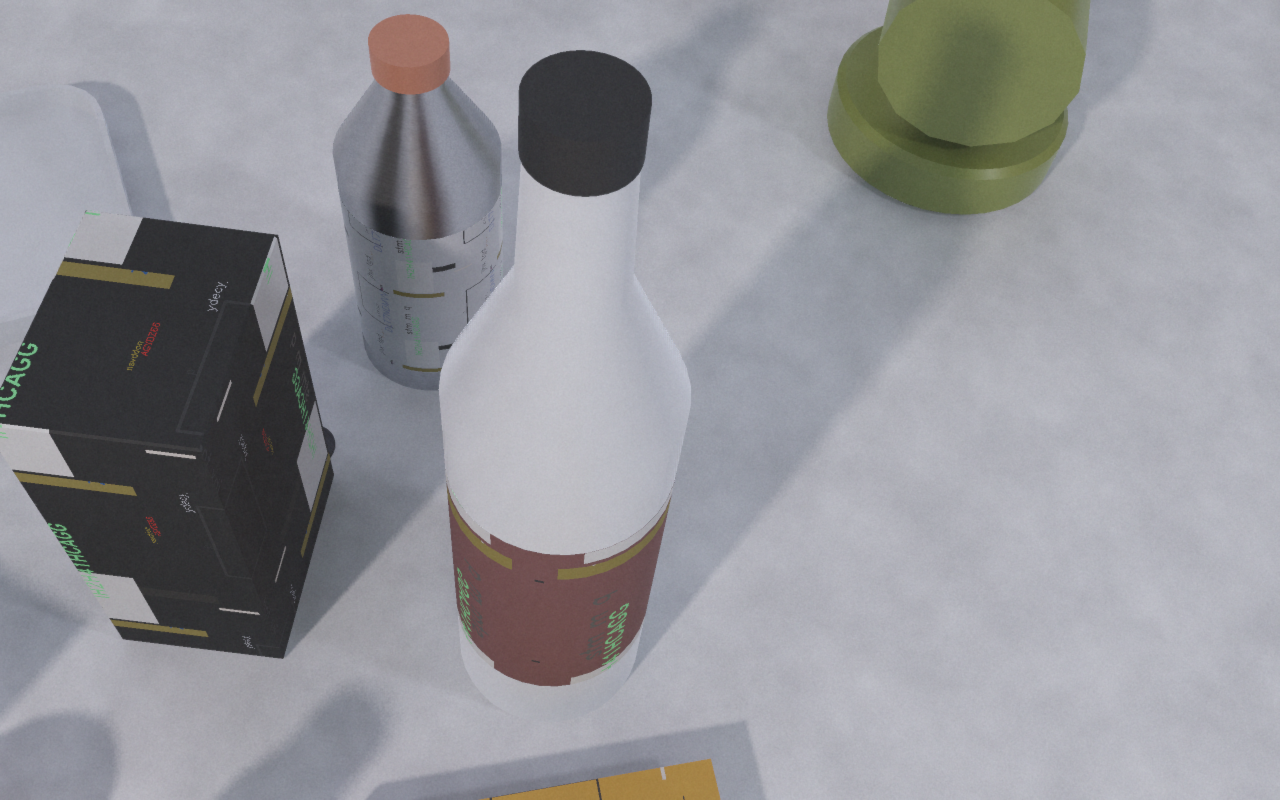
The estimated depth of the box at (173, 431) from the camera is 37.2 centimeters.
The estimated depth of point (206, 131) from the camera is 66.8 centimeters.
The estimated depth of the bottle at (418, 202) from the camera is 48.1 centimeters.
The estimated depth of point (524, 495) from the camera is 34.8 centimeters.
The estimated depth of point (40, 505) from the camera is 40.9 centimeters.
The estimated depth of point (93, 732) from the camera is 48.1 centimeters.
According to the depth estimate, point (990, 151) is 66.3 centimeters from the camera.
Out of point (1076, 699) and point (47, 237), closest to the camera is point (1076, 699).
